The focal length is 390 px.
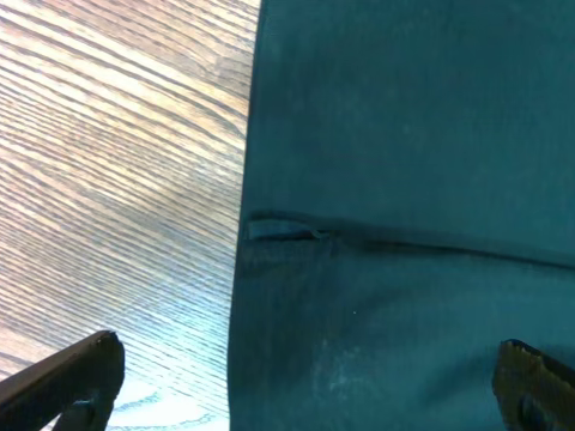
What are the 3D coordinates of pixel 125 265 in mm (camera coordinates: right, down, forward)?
(-83, 26, 205)

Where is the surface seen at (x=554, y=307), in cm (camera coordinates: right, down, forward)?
(13.9, 4.8, 19.2)

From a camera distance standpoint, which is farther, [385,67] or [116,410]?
[116,410]

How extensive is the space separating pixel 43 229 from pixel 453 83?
0.215m

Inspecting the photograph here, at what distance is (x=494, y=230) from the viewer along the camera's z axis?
7.41 inches

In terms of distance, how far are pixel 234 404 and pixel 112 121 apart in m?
0.160

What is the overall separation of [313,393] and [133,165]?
151 mm

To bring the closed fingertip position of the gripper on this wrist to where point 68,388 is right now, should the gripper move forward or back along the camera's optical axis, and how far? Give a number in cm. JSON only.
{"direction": "back", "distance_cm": 1.7}

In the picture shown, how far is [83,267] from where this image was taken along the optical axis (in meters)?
0.207

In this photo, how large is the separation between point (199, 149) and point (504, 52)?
0.499 feet

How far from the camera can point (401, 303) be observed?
198 millimetres

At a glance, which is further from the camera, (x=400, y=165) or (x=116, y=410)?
(x=116, y=410)

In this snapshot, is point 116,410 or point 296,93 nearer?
point 296,93

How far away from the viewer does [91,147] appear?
19.6 cm

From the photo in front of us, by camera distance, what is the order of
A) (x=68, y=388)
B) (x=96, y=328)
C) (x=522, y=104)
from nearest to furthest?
(x=68, y=388) → (x=522, y=104) → (x=96, y=328)

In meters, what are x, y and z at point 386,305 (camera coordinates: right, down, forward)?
(0.051, 0.047, 0.199)

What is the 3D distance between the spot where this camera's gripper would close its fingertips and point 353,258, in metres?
0.105

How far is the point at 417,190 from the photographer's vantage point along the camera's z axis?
18.8 cm

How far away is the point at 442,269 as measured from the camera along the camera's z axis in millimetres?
193

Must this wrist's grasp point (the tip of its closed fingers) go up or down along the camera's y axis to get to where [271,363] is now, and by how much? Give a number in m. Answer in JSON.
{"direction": "down", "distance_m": 0.045}

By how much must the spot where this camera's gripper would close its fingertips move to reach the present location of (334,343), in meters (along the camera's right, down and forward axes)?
(0.020, 0.033, 0.109)

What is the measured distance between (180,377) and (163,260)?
66 millimetres

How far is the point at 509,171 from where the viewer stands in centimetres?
18.3

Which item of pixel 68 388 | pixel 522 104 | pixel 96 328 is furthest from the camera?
pixel 96 328

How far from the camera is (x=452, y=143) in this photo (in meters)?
0.183

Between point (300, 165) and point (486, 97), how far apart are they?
3.73 inches

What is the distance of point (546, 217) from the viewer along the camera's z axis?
0.185 meters
